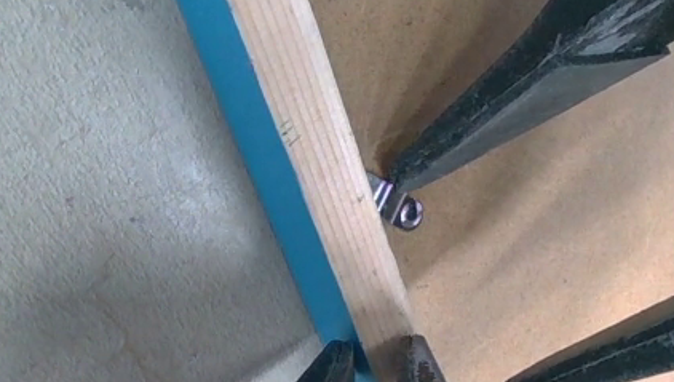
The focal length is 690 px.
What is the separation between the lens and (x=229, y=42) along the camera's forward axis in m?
0.121

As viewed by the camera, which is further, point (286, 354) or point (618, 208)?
point (618, 208)

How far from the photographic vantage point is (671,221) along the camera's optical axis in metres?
0.223

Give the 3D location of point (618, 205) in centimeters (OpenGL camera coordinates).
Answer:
(8.7, -0.4, -20.3)

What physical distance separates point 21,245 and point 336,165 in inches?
2.16

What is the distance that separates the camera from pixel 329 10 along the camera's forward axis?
13.4 cm

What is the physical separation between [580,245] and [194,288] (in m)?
0.116

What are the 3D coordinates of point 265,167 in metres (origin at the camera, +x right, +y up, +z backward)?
(-0.013, 0.004, -0.134)

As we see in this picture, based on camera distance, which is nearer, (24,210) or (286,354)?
(24,210)

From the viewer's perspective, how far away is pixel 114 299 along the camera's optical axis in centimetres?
13.1

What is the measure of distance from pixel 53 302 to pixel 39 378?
14 millimetres

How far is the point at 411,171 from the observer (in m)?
0.139

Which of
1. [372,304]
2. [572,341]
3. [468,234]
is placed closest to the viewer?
[372,304]

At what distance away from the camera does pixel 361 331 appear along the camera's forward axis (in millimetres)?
140

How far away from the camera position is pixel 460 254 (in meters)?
0.169

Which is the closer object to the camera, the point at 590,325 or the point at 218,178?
the point at 218,178

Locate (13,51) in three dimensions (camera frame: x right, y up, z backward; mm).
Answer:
(-50, 22, -115)

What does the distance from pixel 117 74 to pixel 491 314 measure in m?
0.110

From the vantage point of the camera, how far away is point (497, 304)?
0.181m

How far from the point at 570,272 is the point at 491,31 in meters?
0.079

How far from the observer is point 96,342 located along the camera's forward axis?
0.131 metres

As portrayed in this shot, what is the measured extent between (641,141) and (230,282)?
0.135m

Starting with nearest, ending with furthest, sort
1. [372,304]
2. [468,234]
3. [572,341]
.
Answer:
1. [372,304]
2. [468,234]
3. [572,341]
